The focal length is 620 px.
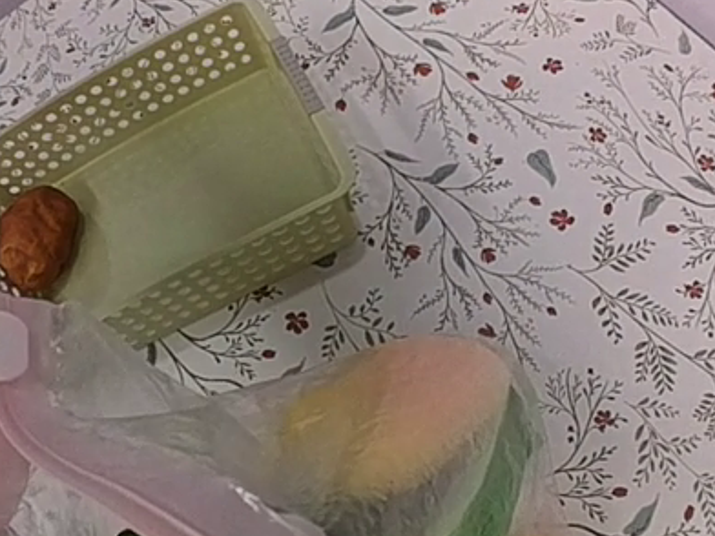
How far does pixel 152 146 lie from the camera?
508 mm

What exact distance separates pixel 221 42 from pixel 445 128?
0.632 feet

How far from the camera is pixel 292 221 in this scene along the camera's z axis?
1.228 feet

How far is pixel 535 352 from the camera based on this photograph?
39.4 cm

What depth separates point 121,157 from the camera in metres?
0.510

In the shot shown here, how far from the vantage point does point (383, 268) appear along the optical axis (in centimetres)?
43.4

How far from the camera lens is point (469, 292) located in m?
0.417

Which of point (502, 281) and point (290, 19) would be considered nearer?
point (502, 281)

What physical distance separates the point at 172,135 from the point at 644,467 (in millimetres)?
444

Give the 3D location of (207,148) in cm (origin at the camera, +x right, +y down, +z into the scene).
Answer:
(-12.3, -9.9, 49.6)

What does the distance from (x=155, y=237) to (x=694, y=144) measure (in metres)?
0.429

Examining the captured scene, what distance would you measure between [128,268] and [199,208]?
0.073 meters

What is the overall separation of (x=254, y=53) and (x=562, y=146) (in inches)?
10.28

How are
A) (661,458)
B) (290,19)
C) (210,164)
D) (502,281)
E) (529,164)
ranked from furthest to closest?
(290,19)
(210,164)
(529,164)
(502,281)
(661,458)

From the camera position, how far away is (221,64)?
49.6cm

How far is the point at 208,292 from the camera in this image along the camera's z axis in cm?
40.7

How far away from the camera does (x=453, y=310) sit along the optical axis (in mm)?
414

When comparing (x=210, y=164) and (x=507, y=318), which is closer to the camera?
(x=507, y=318)

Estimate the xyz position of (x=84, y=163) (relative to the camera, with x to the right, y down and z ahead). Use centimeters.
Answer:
(-24.1, -9.6, 51.2)

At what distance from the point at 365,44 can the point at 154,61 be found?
0.592 feet

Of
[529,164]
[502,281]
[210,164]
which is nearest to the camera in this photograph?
[502,281]

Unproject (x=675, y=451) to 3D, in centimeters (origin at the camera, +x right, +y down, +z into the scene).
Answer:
(20.7, 11.5, 35.4)

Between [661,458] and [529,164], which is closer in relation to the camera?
[661,458]
